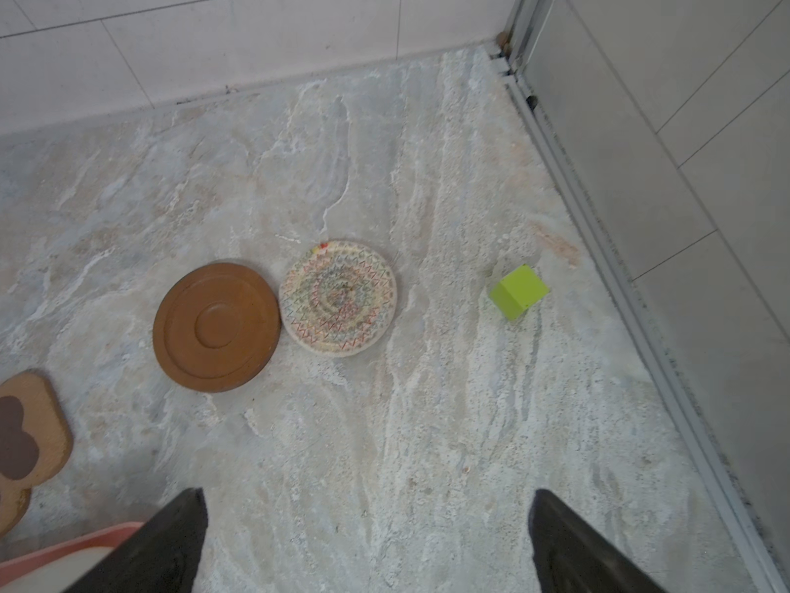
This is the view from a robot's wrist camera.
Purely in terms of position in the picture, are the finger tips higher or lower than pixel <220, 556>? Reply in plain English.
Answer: In the picture, the finger tips appear higher than pixel <220, 556>.
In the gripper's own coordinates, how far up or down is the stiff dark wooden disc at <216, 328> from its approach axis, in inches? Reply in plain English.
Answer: In the end effector's frame, the vertical correction needed to align with the stiff dark wooden disc at <216, 328> is 2 inches down.
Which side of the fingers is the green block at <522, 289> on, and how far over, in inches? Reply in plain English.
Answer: I need to move sideways to line up with the green block at <522, 289>, and the move is 5 inches to the right.
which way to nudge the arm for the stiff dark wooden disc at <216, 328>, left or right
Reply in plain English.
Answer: Relative to the gripper, the stiff dark wooden disc at <216, 328> is on the left.
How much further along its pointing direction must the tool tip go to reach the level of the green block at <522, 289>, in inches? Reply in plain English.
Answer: The green block at <522, 289> lies ahead of the gripper tips, along the gripper axis, by 8 inches.
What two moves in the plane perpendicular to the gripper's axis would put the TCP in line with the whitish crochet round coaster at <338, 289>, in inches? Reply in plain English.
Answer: Aligning the claw with the whitish crochet round coaster at <338, 289> in the gripper's frame takes 1 inch to the left and 1 inch down.
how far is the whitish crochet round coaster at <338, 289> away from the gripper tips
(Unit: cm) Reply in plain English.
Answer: The straight-line distance between the gripper tips and the whitish crochet round coaster at <338, 289> is 23 centimetres.
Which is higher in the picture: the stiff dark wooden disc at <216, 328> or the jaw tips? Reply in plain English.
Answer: The stiff dark wooden disc at <216, 328> is higher in the picture.
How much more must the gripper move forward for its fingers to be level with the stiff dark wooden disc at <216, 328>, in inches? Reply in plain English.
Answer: Measured along the approach axis, the fingertips are short of the stiff dark wooden disc at <216, 328> by 8 inches.
